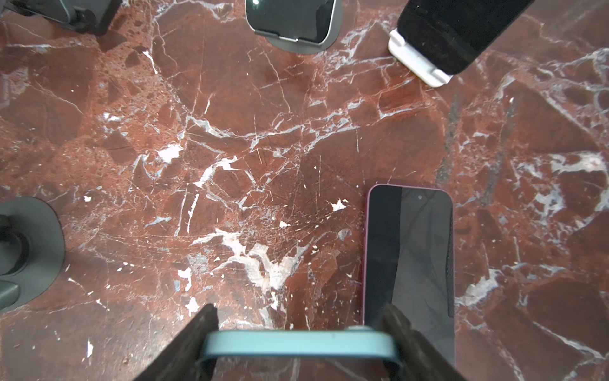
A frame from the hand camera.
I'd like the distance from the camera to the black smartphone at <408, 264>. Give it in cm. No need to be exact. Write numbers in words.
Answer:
seventeen centimetres
